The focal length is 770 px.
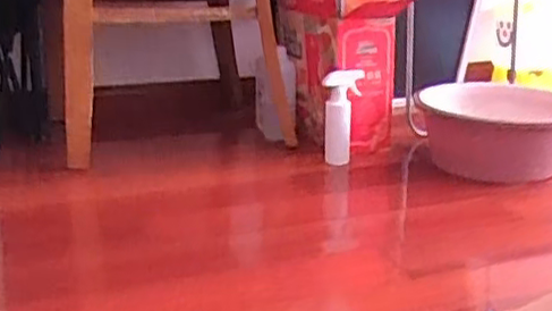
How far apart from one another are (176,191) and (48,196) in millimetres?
222

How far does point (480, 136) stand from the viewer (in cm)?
144.4

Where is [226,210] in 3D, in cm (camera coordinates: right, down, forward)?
(-8.5, 9.4, 132.1)

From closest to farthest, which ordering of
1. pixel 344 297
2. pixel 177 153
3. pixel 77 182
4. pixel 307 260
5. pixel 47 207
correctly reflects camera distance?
pixel 344 297, pixel 307 260, pixel 47 207, pixel 77 182, pixel 177 153

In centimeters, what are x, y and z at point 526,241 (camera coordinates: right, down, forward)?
(39.5, 13.5, 119.4)

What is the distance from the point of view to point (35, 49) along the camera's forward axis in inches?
69.35

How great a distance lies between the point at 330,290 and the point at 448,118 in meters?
0.516

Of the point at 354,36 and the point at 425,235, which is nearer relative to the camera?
the point at 425,235

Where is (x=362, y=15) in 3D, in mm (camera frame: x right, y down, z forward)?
(174, -283, 1536)

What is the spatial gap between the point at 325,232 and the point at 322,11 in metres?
0.559

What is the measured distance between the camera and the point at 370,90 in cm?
161.6

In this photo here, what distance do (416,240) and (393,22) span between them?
559mm

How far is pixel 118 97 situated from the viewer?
2.084 m

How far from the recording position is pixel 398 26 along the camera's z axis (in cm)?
161.3

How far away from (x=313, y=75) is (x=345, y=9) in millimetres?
244

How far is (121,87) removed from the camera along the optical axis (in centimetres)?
204.7

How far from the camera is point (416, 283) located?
41.45 inches

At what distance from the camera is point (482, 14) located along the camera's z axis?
207.2 centimetres

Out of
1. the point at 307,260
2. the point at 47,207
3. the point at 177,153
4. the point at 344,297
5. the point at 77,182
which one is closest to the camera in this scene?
the point at 344,297

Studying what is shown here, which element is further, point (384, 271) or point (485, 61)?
point (485, 61)

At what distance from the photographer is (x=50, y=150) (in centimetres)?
182.8

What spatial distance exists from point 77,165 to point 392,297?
0.834m

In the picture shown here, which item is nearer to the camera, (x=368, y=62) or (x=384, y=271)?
(x=384, y=271)
